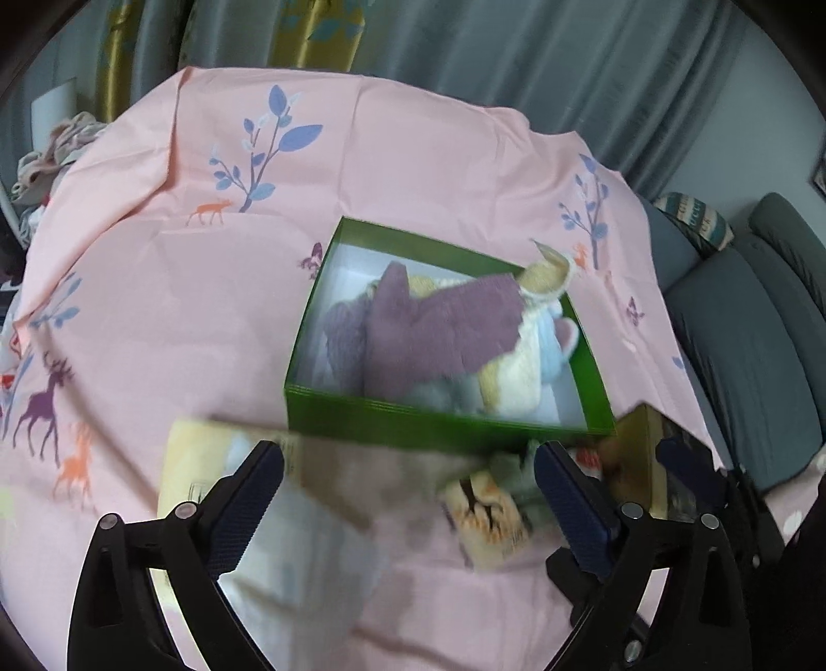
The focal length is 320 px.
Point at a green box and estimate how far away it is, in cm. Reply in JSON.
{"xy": [314, 413], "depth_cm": 19.7}
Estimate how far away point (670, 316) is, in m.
0.669
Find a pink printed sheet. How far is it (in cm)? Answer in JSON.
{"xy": [179, 248], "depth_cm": 28.7}
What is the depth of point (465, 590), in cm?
18.8
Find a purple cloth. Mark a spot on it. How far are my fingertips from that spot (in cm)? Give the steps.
Where the fingertips would meet: pixel (409, 435), depth ~ 13.1 cm
Purple cloth: pixel (445, 334), depth ~ 22.2 cm
Forward = object depth - fingertip depth = 22.2 - 13.1 = 9.1 cm
Right of the fingertips ~ 2.5 cm
Down from the fingertips ~ -4.8 cm
Distance = sqrt(forward**2 + right**2 + down**2) = sqrt(9.1**2 + 2.5**2 + (-4.8)**2) = 10.6 cm
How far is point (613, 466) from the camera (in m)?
0.246
